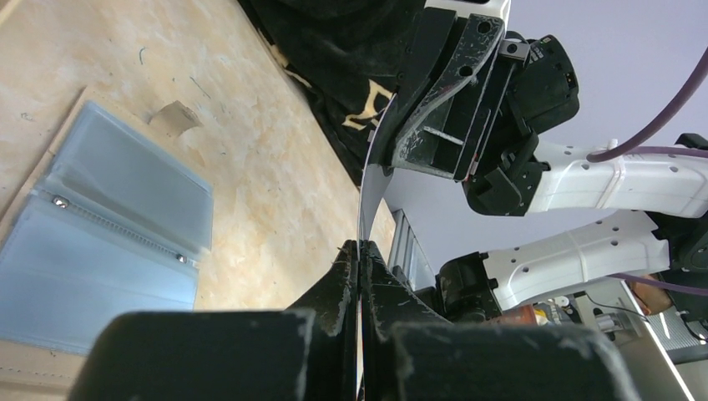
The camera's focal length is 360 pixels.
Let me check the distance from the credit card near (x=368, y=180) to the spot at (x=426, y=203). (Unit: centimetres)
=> ~66.2 centimeters
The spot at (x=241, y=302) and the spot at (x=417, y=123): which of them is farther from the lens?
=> the spot at (x=241, y=302)
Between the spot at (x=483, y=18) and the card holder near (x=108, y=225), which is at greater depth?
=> the spot at (x=483, y=18)
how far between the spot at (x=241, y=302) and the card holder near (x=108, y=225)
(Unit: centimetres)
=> ~11.1 centimeters
